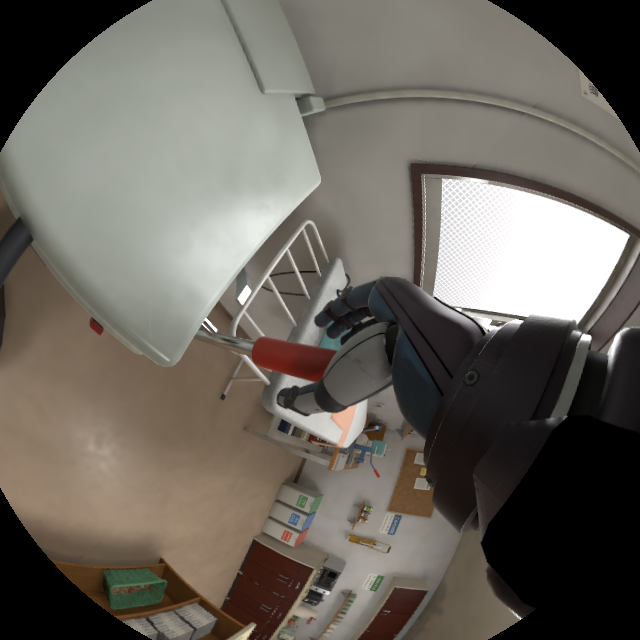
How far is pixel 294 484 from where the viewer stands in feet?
7.35

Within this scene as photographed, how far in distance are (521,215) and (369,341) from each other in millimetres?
725

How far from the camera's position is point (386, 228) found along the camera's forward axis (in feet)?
1.60

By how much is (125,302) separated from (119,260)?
0.087 ft

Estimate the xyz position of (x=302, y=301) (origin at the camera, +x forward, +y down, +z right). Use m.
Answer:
(0.870, -0.074, -0.070)

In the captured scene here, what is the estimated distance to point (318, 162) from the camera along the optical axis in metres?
0.40

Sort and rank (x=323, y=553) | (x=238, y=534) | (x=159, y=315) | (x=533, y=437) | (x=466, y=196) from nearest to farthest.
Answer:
(x=533, y=437) < (x=159, y=315) < (x=466, y=196) < (x=238, y=534) < (x=323, y=553)

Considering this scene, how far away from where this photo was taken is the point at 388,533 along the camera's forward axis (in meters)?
1.65

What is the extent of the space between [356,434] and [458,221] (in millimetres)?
1064

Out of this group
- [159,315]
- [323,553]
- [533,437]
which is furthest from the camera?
[323,553]

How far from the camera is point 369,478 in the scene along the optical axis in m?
2.21

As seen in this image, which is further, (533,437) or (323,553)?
(323,553)

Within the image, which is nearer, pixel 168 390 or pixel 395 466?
pixel 168 390

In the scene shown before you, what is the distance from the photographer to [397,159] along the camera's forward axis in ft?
1.11

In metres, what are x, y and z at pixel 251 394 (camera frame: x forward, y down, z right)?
(1.568, 0.579, -0.532)

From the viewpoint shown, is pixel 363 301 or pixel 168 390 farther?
pixel 168 390

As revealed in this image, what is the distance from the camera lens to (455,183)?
0.43 meters

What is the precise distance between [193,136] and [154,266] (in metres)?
0.11

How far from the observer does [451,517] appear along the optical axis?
0.03 m

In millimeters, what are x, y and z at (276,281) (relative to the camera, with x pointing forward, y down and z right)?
(821, -149, -168)

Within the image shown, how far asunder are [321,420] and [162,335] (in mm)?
480

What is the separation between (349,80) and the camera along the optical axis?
0.22 m

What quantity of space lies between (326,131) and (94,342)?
1.09 meters
